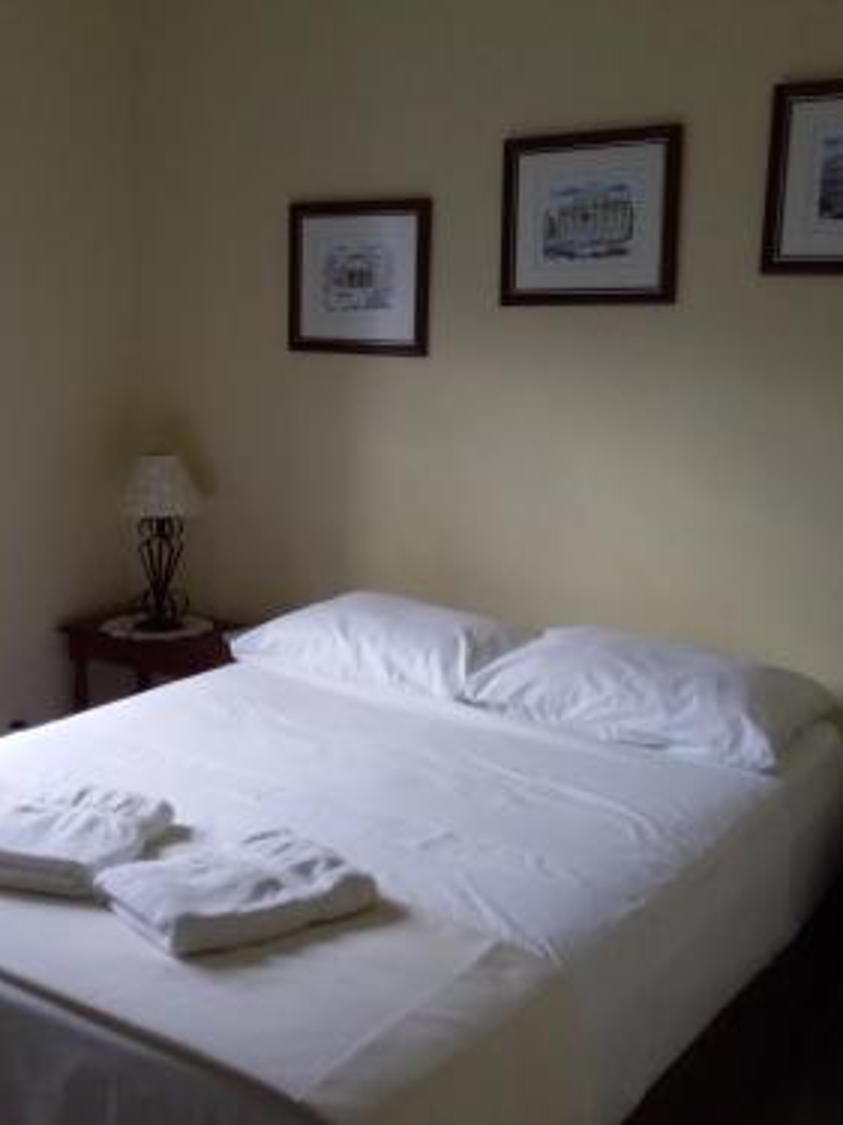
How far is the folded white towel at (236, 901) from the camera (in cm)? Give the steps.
Opposite edges: (120, 917), (362, 869)
Physical size ≈ 34.9 cm
Apparent size = sqrt((362 - 120)^2 + (917 - 869)^2) = 247 px
Focal length ≈ 1330 px
Distance = focal length * physical size / apparent size = 1330 * 34.9 / 247 = 187.9 cm
